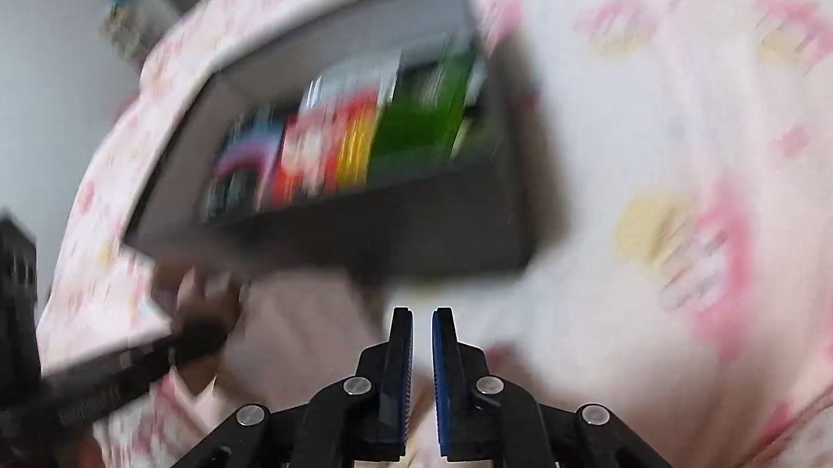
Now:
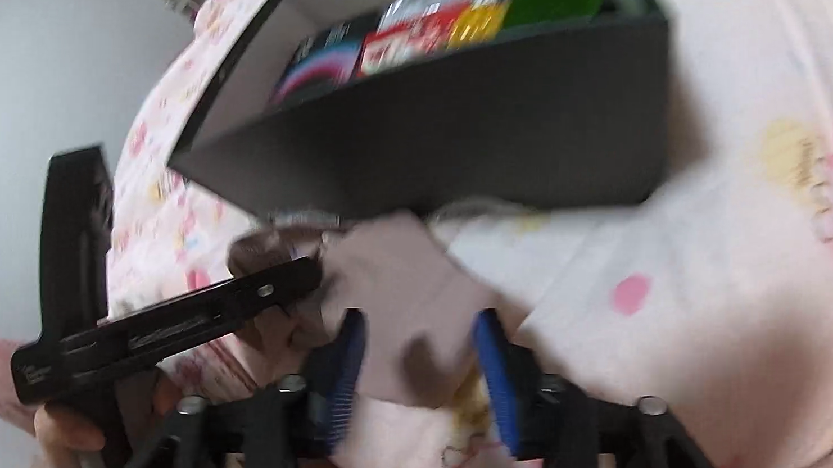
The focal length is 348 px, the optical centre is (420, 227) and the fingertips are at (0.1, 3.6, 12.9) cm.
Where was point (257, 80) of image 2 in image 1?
[194, 165]
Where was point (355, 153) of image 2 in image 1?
[271, 250]
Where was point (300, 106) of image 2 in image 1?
[226, 225]
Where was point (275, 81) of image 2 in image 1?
[212, 156]
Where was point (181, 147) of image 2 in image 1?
[131, 229]
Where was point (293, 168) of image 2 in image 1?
[224, 257]
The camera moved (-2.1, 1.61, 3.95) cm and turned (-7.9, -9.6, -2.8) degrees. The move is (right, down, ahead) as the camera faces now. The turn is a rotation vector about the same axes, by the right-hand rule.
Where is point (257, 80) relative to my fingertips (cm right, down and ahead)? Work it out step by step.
In image 1: (194, 165)
Lens distortion: too large to triangulate
Depth by eye ≈ 23.3 cm
Right of the camera ≈ -12.8 cm
Down from the camera ≈ -11.6 cm
From the fingertips = (right, down, depth) - fingertips = (-12.8, -11.6, 23.3) - (0.1, 3.6, 12.9) = (-12.9, -15.2, 10.4) cm
If I closed now, would that point be between the fingertips? no
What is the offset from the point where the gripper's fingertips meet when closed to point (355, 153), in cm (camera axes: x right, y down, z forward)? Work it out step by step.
In image 1: (271, 250)
Lens distortion: too large to triangulate
Depth by eye ≈ 13.6 cm
Right of the camera = (x - centre x) × depth / focal length = (355 - 420) × 13.6 / 348 = -2.5 cm
Down from the camera = (y - centre y) × depth / focal length = (153 - 227) × 13.6 / 348 = -2.9 cm
From the fingertips = (right, down, depth) - fingertips = (-2.5, -2.9, 13.6) - (0.1, 3.6, 12.9) = (-2.6, -6.5, 0.7) cm
If I closed now, would that point be between the fingertips? no
